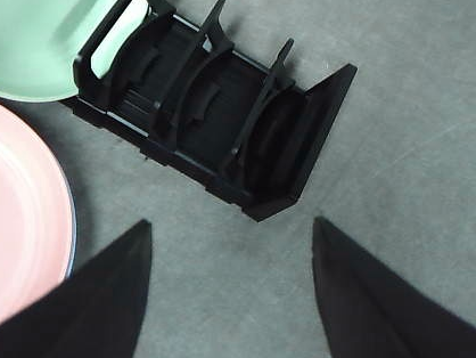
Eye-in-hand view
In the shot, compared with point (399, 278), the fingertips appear higher.
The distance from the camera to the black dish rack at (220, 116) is 42 centimetres.
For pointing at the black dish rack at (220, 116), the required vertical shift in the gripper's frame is down.
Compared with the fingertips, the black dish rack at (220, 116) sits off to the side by 1 centimetre left.
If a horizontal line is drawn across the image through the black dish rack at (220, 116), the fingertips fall below it.
